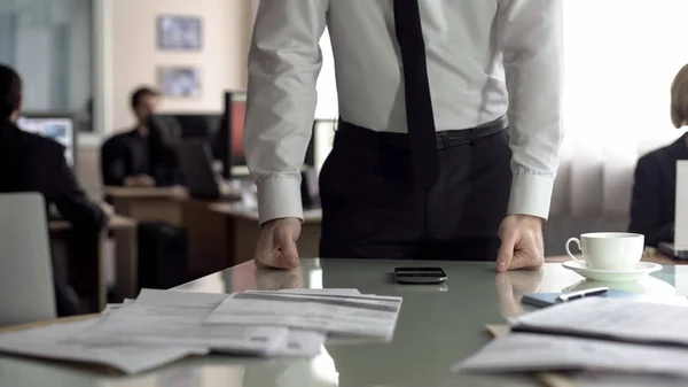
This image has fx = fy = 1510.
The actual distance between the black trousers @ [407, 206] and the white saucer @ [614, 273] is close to 0.43 metres.
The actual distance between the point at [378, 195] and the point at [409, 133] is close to 0.12 metres.
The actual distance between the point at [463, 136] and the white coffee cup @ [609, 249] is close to 0.40 metres.
